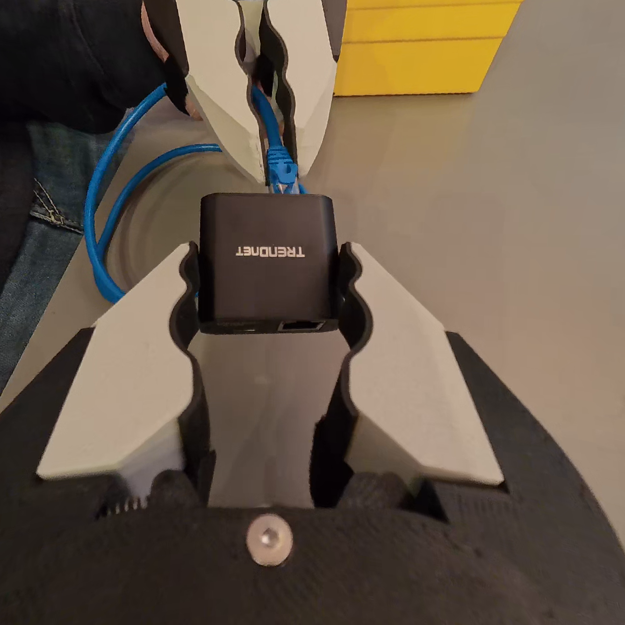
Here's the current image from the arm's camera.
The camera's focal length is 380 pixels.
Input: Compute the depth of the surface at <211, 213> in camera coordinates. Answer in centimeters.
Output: 13.5 centimeters
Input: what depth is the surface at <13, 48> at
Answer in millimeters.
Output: 235 millimeters
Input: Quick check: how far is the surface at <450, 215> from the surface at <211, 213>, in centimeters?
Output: 19.7 centimeters
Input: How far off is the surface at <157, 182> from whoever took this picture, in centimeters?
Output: 29.0 centimeters
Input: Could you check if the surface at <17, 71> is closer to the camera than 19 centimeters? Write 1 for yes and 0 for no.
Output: 0
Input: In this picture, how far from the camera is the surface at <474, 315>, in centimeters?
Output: 22.8 centimeters
